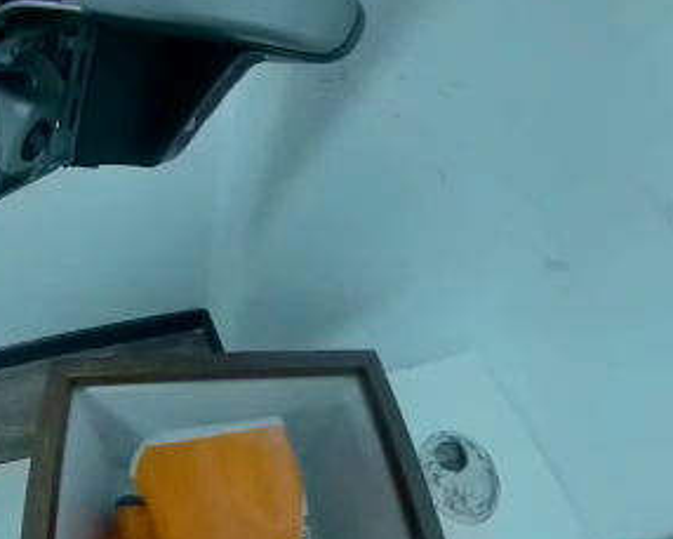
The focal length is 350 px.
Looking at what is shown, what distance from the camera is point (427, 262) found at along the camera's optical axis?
1.198ft

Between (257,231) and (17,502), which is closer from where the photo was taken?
(17,502)

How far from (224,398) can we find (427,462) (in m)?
0.17

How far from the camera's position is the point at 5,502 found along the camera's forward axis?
0.12m

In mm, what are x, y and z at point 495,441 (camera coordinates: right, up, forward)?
(128, -121, 252)

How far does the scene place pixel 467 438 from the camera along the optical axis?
0.25m

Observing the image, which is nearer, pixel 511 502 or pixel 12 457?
pixel 511 502

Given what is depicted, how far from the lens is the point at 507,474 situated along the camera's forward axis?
9.12 inches

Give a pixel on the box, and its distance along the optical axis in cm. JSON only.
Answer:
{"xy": [205, 370], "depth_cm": 11.7}

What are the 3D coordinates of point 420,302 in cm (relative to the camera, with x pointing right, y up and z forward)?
(8.4, -3.1, 37.3)

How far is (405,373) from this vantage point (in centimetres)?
28.3

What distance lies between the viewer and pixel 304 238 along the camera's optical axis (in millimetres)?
555

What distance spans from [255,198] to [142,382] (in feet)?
2.01

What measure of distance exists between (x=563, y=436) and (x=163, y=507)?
288mm

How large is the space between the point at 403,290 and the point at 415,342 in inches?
2.18

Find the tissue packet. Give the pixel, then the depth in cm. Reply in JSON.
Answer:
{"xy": [220, 528], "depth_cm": 7.2}

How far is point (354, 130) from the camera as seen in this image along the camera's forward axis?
1.436ft

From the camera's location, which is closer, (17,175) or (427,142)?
(17,175)

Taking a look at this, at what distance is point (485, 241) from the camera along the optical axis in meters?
0.31
